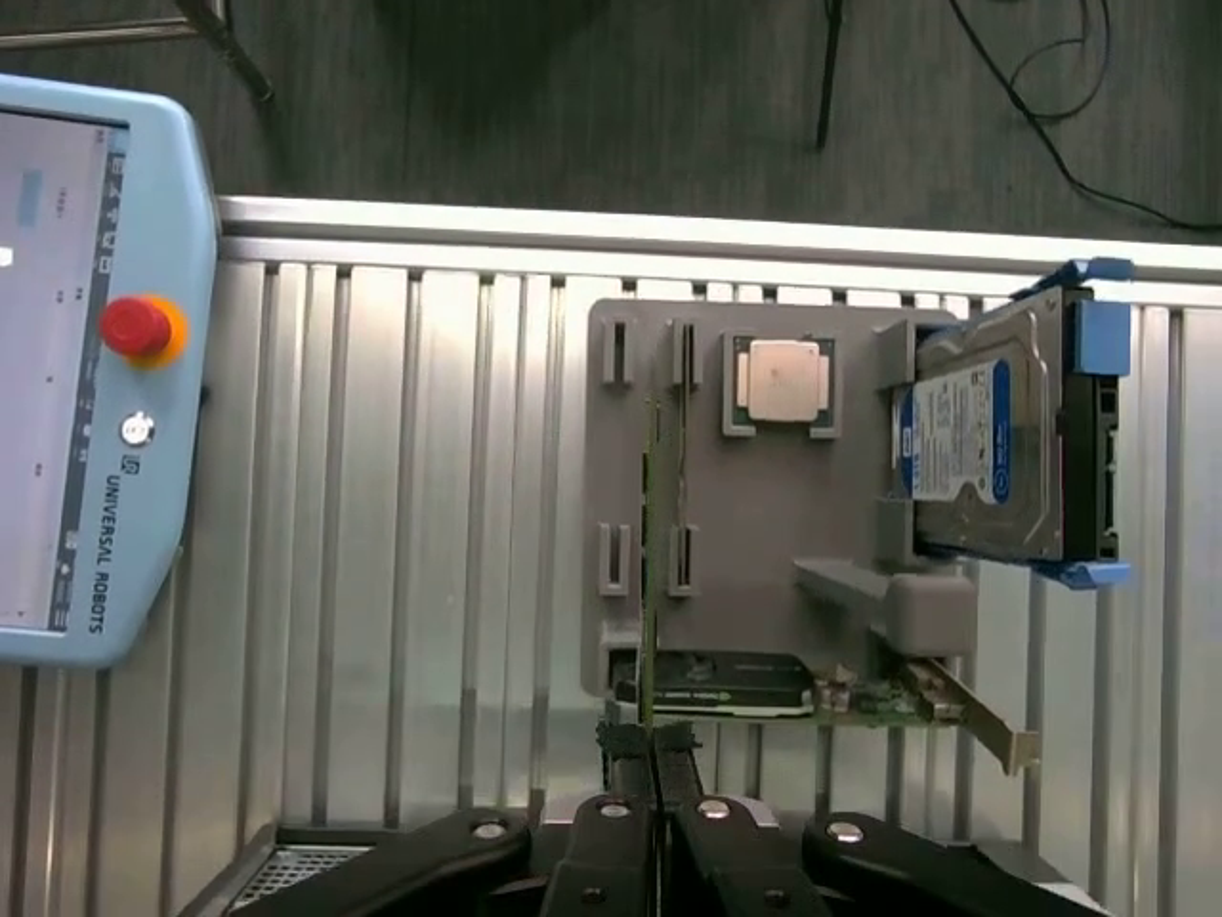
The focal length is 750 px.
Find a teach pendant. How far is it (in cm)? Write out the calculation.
Location: (79, 363)
Edges: (110, 88), (110, 663)
Size in pixels = 663 - 88 = 575 px
Actual size ≈ 29.5 cm
Depth = focal length × actual size / size in pixels = 750 × 29.5 / 575 = 38.5 cm
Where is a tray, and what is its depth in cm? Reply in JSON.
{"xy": [766, 553], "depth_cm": 41.3}
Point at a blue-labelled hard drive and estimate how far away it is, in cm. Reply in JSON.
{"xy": [995, 432], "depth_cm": 31.0}
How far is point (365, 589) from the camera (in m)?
0.41
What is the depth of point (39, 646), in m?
0.37
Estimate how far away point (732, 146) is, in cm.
129.0
